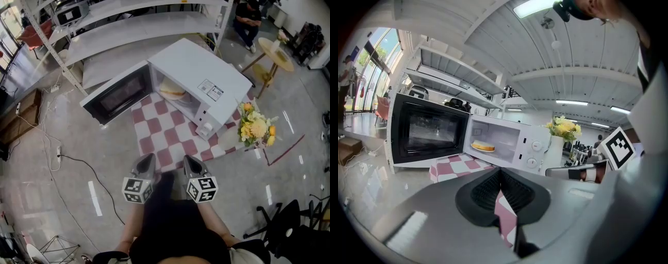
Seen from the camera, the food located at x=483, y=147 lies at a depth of 0.42 m.
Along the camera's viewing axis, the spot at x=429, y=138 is 0.25 m out.
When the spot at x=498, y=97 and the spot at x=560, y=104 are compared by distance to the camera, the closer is the spot at x=498, y=97.
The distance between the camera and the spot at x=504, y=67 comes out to 2.08 m.
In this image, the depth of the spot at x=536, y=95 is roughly 3.37 m.
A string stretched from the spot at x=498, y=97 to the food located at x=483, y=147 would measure 1.99 m.
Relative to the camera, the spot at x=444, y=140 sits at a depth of 0.32 m.
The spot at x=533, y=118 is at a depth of 4.50 m.
